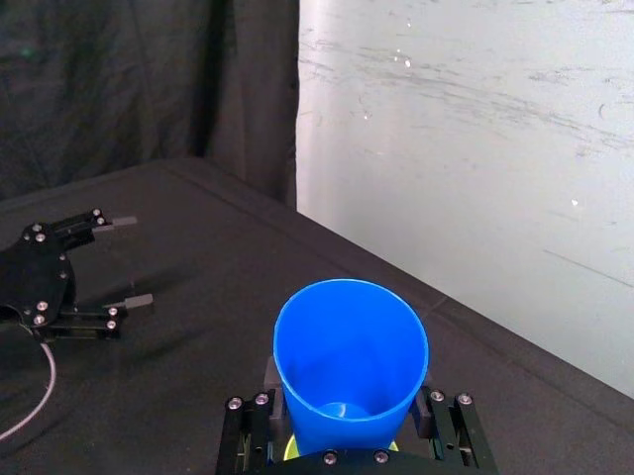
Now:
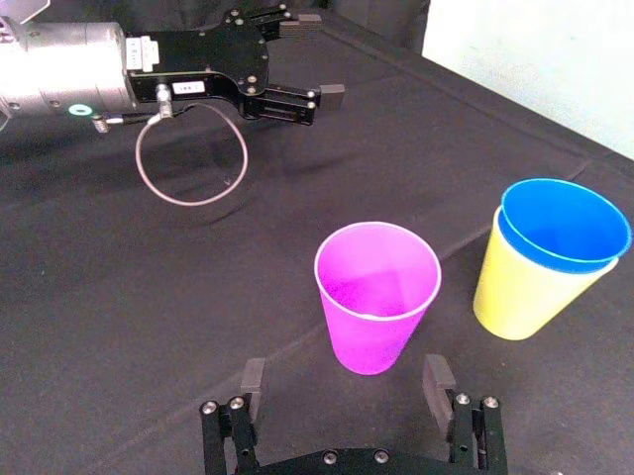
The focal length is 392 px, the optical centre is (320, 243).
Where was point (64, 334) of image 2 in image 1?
out of view
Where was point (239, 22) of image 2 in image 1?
[40, 238]
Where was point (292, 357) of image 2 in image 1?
out of view
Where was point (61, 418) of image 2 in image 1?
out of view
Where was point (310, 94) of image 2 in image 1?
[112, 311]
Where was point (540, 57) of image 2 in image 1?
[399, 191]
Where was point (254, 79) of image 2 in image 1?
[44, 306]
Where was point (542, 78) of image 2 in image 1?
[404, 207]
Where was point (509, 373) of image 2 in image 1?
out of view
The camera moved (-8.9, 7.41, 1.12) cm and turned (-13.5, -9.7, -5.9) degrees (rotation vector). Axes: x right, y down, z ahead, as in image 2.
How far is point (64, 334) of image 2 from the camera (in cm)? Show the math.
Same point in image 1: out of view, so can't triangulate
Depth by eye ≈ 26.6 cm
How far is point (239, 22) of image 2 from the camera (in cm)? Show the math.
Same point in image 1: (40, 238)
Lens distortion: small
Corrected for the turn = (40, 238) rotated by (13.5, 9.7, 5.9) degrees = (128, 124)
Disparity in x = 128 − 239 = -111 px
Pixels from centre = 128 − 320 = -192 px
Depth = (focal length × move right − pixels from centre × move ahead) ÷ disparity = (392 × (-8.9) − (-192) × 1.12) ÷ (-111) = (-3488.8 − (-215.04)) ÷ (-111) = -3273.76 ÷ (-111) = 29.5 cm
